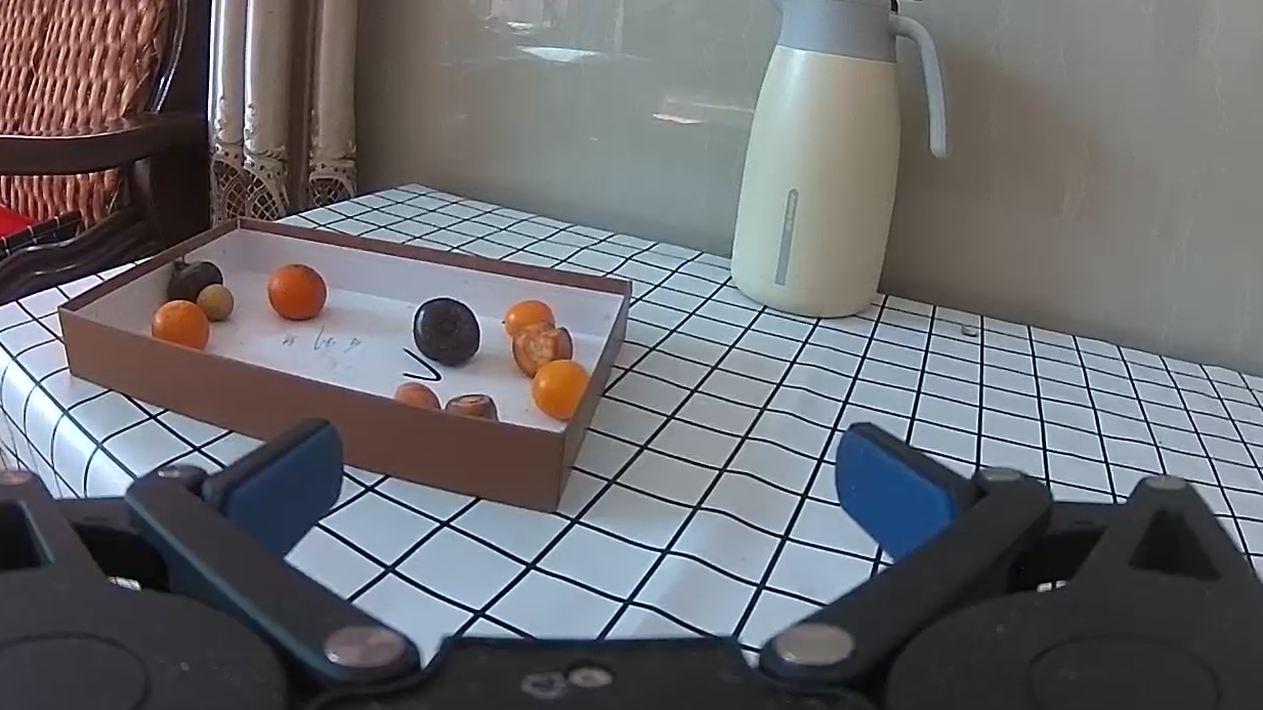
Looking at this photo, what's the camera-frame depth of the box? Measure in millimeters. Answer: 366 mm
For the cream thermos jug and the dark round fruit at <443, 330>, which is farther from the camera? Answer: The cream thermos jug
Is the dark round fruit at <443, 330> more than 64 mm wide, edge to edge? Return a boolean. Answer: False
